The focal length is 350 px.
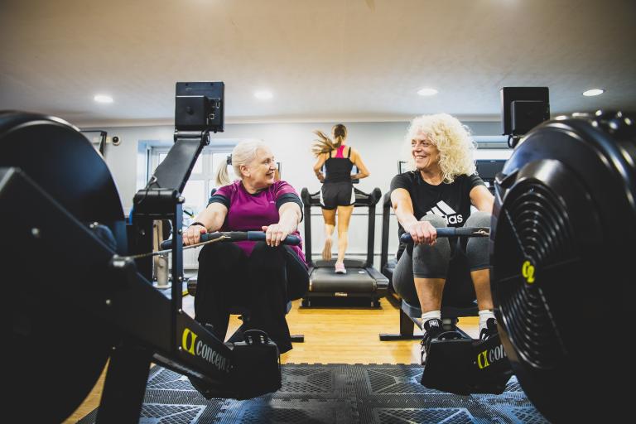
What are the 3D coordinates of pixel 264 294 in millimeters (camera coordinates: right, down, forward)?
(-233, 359, 1537)

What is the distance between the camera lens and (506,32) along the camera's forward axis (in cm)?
368

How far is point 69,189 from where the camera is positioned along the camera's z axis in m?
0.84

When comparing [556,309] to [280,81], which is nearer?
[556,309]

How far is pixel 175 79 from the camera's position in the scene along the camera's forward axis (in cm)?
484

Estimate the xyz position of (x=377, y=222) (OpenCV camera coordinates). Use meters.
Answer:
(1.11, 0.19, 6.61)

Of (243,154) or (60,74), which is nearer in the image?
(243,154)

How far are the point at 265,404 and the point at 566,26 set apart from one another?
14.3 ft

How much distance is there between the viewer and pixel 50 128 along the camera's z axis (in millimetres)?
809

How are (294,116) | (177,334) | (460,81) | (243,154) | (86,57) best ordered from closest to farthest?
(177,334)
(243,154)
(86,57)
(460,81)
(294,116)

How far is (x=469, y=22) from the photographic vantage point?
349 centimetres

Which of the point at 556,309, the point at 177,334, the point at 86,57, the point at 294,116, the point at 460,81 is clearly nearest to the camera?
the point at 556,309

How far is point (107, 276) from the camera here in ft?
2.40

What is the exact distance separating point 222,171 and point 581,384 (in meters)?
2.06

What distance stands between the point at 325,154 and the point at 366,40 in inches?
63.2

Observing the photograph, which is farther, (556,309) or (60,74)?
(60,74)

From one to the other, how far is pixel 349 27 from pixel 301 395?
3388 millimetres

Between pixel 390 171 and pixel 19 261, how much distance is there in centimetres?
645

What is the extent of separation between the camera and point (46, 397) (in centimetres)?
80

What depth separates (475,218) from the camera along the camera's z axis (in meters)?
1.62

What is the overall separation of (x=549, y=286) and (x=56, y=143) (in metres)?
1.19

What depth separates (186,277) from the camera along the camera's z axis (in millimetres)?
6363

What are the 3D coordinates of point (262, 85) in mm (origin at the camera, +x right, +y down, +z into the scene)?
(-798, -1829, 5109)
